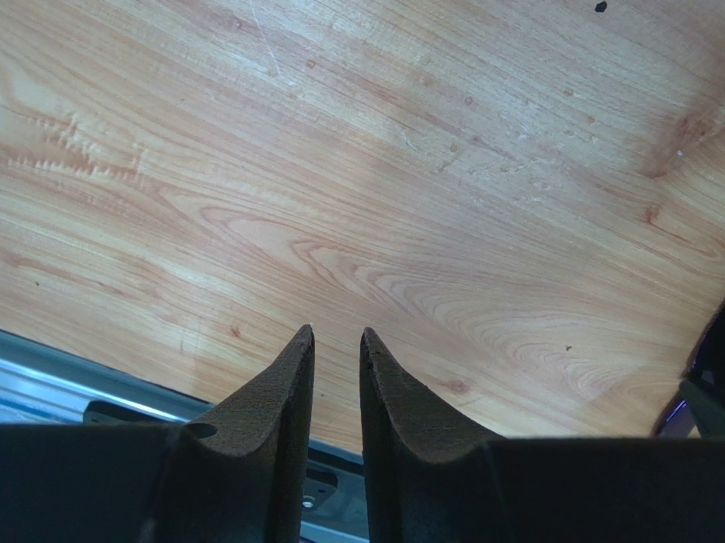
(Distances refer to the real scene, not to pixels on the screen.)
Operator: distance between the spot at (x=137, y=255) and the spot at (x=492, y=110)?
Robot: 17.8 cm
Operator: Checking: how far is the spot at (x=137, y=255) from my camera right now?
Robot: 24.0 cm
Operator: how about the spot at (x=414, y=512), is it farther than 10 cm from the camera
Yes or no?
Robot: no
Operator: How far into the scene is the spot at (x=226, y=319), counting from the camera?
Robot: 26.9 cm
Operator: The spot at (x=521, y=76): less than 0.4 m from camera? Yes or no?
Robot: yes
